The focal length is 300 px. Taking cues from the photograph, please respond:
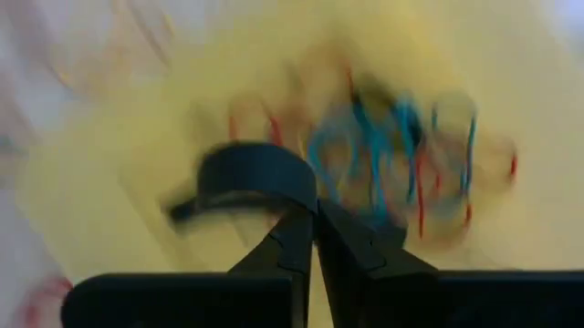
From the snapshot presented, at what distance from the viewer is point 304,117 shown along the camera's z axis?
20.4 centimetres

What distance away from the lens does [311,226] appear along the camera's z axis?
8.2 centimetres

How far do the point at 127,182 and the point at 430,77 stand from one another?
8.76 inches

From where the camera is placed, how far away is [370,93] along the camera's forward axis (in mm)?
204

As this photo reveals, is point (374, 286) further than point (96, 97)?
No

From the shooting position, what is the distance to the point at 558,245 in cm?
20.3

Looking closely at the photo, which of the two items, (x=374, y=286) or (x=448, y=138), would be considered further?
(x=448, y=138)

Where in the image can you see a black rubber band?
(257, 170)

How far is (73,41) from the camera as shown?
20.7cm

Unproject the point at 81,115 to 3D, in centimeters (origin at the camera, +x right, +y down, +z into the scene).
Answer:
(-14.7, -3.4, 20.6)

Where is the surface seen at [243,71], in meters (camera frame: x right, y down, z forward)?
(-0.033, -0.064, 0.206)

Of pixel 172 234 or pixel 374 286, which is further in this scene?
pixel 172 234

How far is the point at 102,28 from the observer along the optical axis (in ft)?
0.68

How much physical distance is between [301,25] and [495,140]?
0.16 m

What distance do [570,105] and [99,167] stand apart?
33.1 cm

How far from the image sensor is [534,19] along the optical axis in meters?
0.20

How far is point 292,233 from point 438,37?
0.20m

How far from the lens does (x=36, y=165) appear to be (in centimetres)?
20.6
